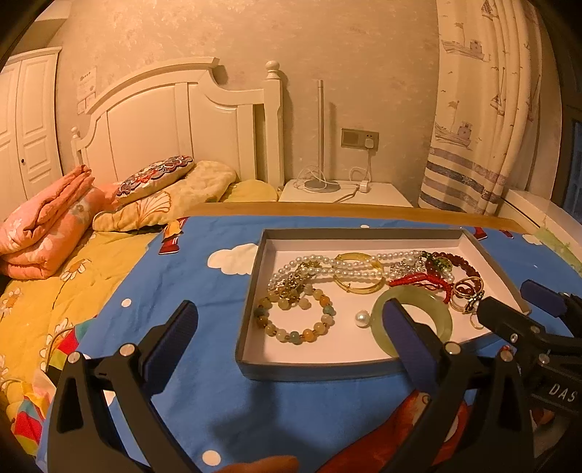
distance camera the spot at pixel (x=174, y=146)
A) 497 mm
B) 969 mm
C) 1888 mm
B
How far from the camera would you say the spot at pixel (x=334, y=196) is?
A) 445 mm
B) 236 mm
C) 839 mm
D) 1581 mm
C
Is the spot at pixel (x=348, y=267) more in the foreground than the spot at pixel (x=176, y=191)?
A) Yes
B) No
A
